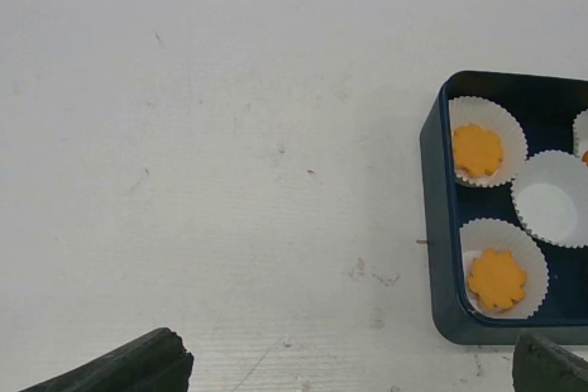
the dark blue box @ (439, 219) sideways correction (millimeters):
right 54
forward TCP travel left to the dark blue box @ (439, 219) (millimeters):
185
